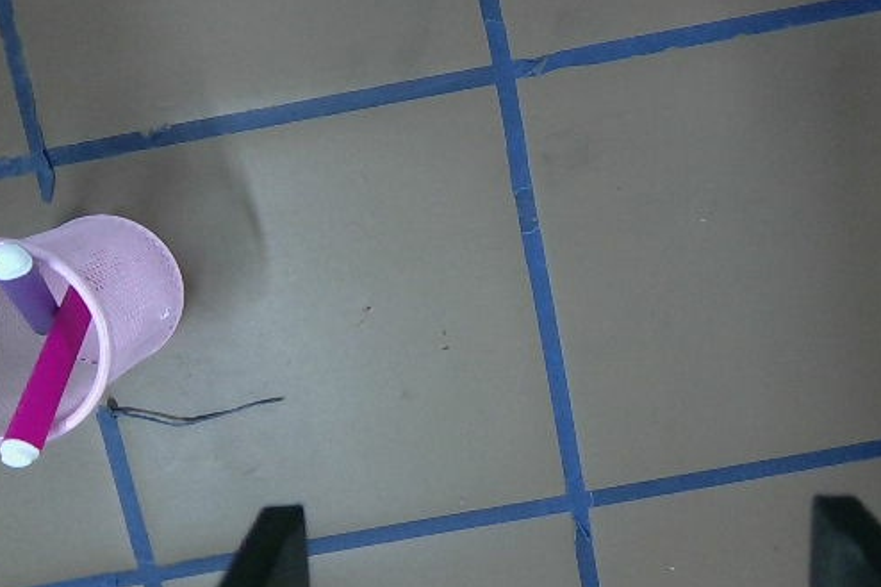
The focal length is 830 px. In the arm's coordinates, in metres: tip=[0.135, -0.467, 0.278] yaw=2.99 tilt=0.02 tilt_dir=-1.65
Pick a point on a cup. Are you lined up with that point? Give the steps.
Cup: at (141, 304)
Where the gripper would land: (517, 282)
Offset right in the image ≈ -0.181 m
Offset up in the image ≈ 0.003 m
Image right, in the arm's axes = (cos(yaw), sin(yaw)) = (cos(2.99), sin(2.99)) = (-0.989, 0.151)
Image up, in the arm's axes = (-sin(yaw), cos(yaw)) = (-0.151, -0.989)
Move = offset right × image right + offset up × image up = -0.181 × (-0.989, 0.151) + 0.003 × (-0.151, -0.989) = (0.179, -0.030) m
Target = tip + move = (0.135, -0.467) + (0.179, -0.030) = (0.314, -0.497) m
Length of the move = √(0.179² + (-0.030)²) = 0.181 m
Lined up (within 0.02 m)? 0.181 ≥ 0.02, so no
